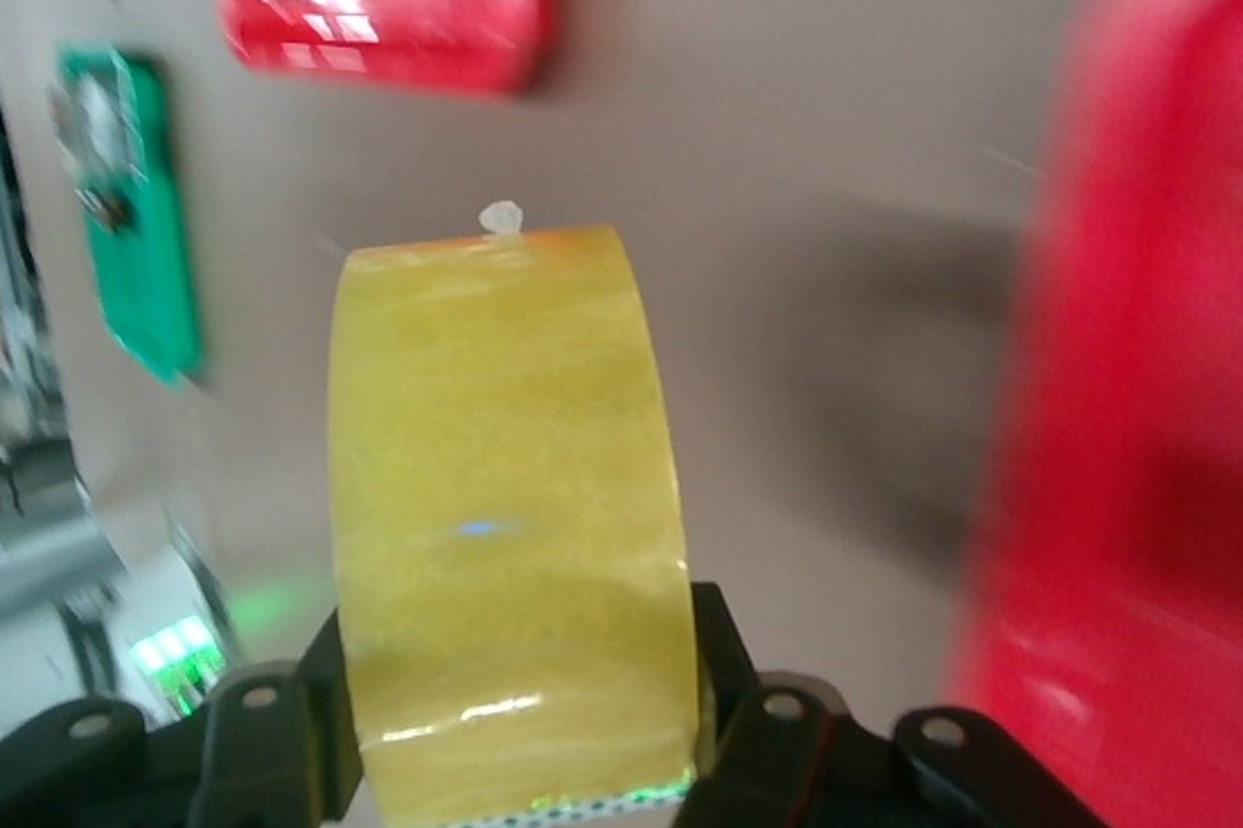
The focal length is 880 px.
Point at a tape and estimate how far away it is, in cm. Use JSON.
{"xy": [504, 517], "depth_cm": 12.8}
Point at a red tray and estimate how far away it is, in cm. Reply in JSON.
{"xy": [1185, 438], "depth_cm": 22.6}
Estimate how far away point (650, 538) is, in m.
0.127
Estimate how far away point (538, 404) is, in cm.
13.3
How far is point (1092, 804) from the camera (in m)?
0.266
